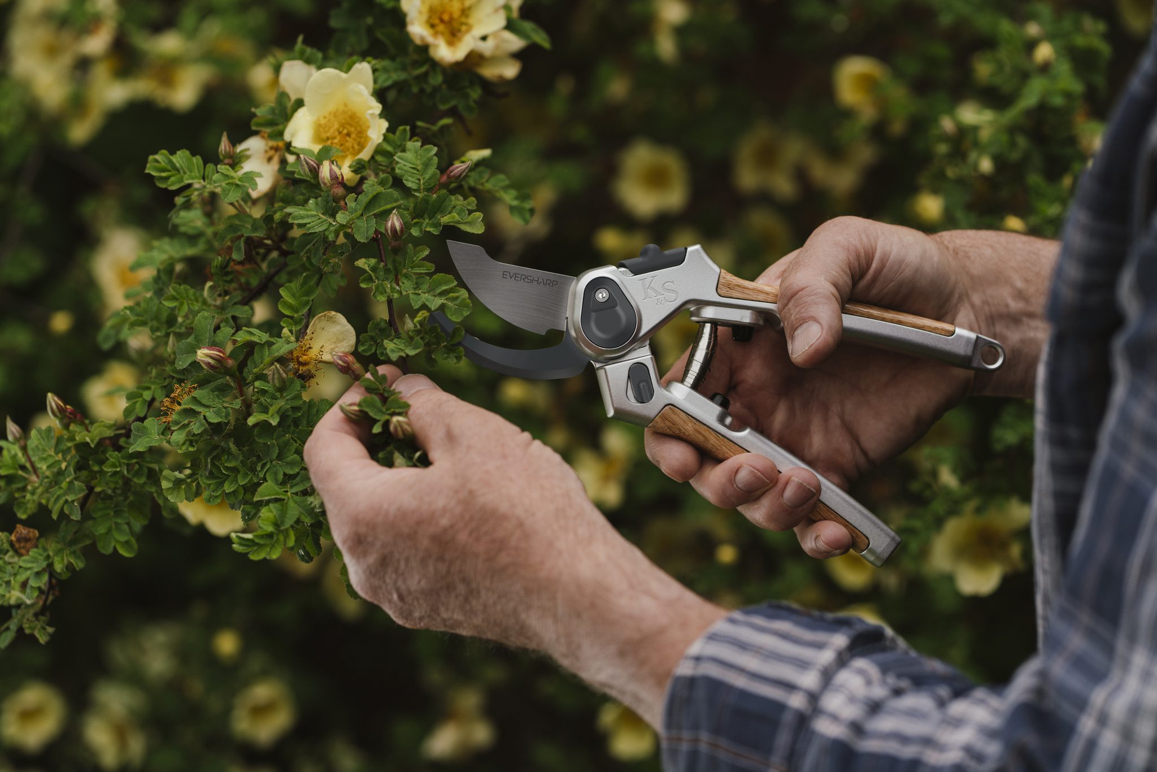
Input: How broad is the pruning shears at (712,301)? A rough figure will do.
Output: 7 cm.
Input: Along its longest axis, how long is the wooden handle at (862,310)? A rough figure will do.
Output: 9 cm.
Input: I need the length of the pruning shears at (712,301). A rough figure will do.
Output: 21 cm.
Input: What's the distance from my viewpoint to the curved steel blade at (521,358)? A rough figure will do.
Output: 56 cm.
